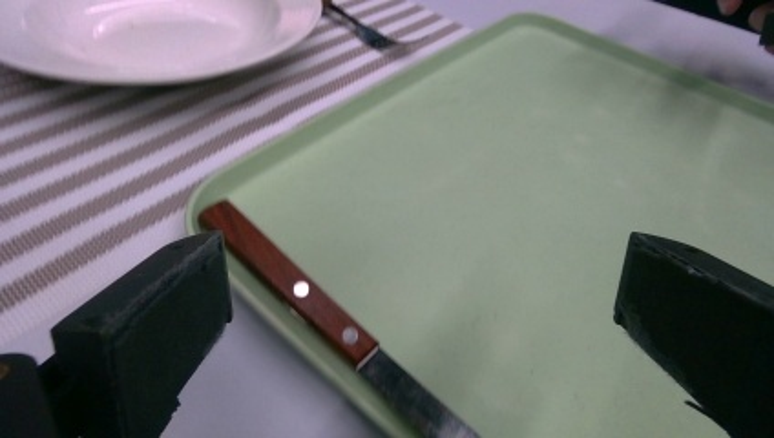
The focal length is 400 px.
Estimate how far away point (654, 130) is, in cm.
28.8
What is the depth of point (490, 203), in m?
0.22
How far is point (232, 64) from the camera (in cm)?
21.6
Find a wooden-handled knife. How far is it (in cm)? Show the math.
Location: (428, 415)
Edge pixels: (325, 339), (347, 315)
Size in pixels = √((347 − 325)² + (339 − 315)²) = 33 px
Real size ≈ 1.2 cm
Depth = focal length × real size ÷ size in pixels = 400 × 1.2 ÷ 33 = 14.5 cm
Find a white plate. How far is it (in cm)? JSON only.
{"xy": [97, 41], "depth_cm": 26.4}
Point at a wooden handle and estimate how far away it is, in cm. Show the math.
Location: (256, 250)
Edge pixels: (276, 293), (299, 269)
Size in pixels = √((299 − 276)² + (293 − 269)²) = 33 px
Real size ≈ 1.3 cm
Depth = focal length × real size ÷ size in pixels = 400 × 1.3 ÷ 33 = 15.8 cm
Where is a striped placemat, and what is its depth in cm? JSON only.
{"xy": [112, 150], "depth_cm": 21.1}
